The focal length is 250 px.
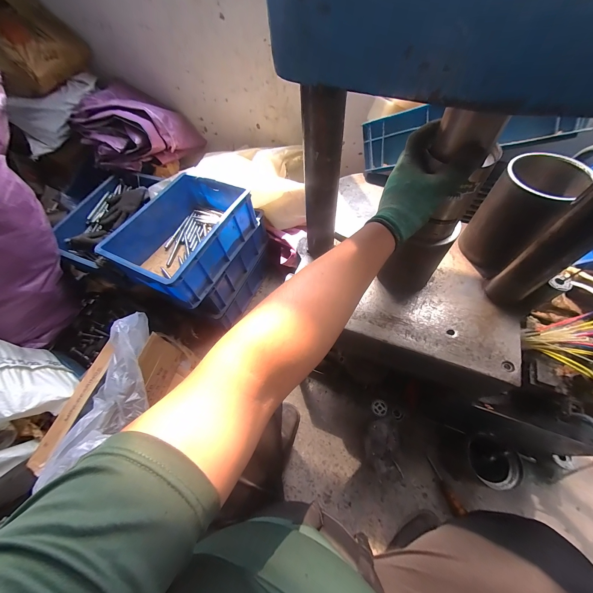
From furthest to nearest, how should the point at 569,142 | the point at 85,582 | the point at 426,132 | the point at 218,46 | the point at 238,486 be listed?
1. the point at 218,46
2. the point at 569,142
3. the point at 238,486
4. the point at 426,132
5. the point at 85,582

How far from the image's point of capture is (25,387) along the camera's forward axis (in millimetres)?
622

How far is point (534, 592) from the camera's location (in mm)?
280

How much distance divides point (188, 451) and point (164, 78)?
1.310 m

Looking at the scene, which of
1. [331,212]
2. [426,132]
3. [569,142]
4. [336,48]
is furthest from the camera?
[569,142]

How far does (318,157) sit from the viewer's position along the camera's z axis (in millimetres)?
394

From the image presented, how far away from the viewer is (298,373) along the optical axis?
26.2 cm

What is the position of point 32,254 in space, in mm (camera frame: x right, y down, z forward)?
(-687, -108, 647)

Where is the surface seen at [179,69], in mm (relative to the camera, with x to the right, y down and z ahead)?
(-438, -849, 930)

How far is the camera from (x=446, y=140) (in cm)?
31.4

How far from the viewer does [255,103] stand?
3.091 ft

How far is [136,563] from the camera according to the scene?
148mm

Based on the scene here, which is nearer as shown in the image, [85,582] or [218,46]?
[85,582]

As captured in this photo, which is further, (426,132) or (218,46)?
(218,46)

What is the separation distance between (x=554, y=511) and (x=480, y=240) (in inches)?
30.20

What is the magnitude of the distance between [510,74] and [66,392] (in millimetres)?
1055

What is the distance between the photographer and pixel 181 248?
85.1cm

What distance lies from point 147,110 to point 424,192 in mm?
982

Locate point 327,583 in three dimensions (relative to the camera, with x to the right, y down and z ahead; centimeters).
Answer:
(3.4, 31.9, 27.7)

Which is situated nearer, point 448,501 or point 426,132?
point 426,132

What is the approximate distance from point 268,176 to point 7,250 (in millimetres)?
768

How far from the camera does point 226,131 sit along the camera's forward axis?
108.9 centimetres

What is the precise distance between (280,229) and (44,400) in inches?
34.83
